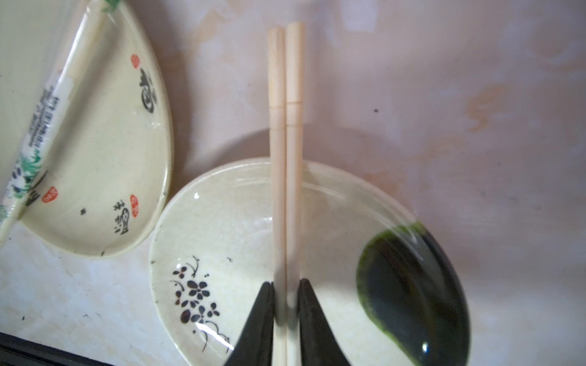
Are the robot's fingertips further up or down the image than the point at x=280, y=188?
down

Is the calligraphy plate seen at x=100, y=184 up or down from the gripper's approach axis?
up

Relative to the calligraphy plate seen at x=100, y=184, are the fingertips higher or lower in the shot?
lower

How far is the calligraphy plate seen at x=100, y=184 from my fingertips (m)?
approximately 0.121 metres

